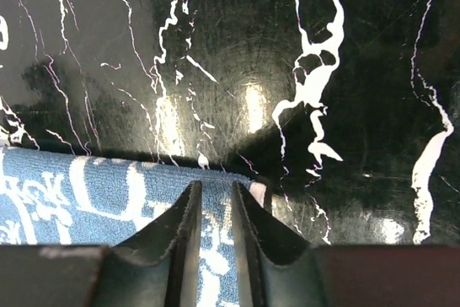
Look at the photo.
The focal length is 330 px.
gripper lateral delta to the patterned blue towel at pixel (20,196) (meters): 0.133 to the left
